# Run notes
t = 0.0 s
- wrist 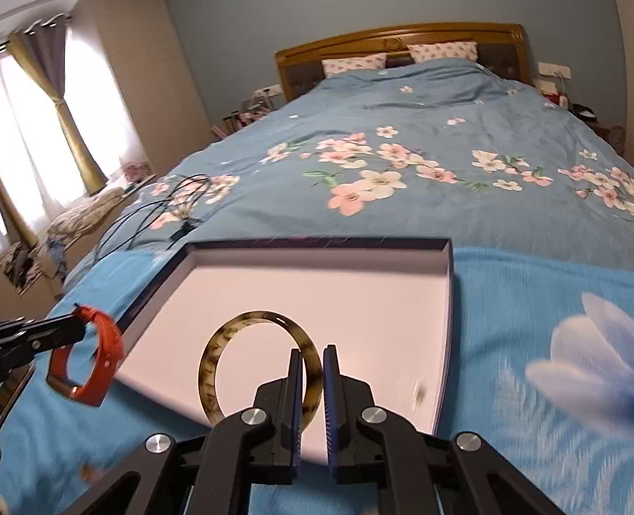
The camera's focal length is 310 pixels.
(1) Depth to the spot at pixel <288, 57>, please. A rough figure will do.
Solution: It's roughly 1973 mm from the lens.
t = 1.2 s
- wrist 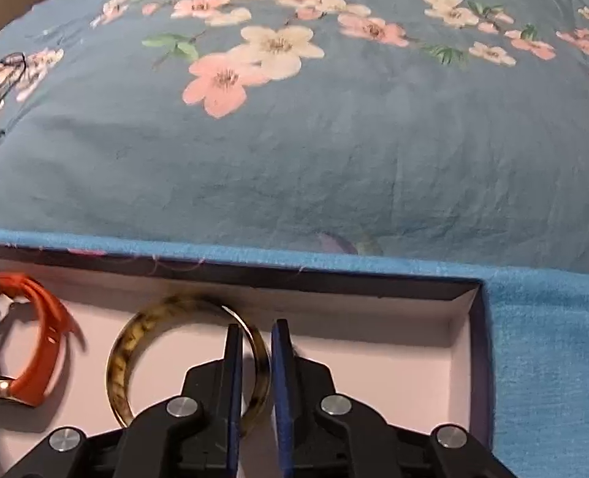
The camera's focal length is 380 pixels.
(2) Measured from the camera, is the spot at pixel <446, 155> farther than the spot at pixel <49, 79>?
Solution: no
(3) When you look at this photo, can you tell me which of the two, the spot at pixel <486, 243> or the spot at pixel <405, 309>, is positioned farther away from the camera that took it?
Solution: Probably the spot at pixel <486, 243>.
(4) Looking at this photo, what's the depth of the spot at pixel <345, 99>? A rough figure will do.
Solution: Depth: 296 mm.
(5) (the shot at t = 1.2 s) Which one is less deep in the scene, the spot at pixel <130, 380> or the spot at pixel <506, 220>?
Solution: I'd say the spot at pixel <130, 380>.
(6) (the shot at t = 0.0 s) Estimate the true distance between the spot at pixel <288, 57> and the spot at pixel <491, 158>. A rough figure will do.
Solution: The distance is about 1955 mm.
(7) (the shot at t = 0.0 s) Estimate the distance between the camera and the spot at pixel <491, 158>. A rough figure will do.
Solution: Roughly 633 mm from the viewpoint.
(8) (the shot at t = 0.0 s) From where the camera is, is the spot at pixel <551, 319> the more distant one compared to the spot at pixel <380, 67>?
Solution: no
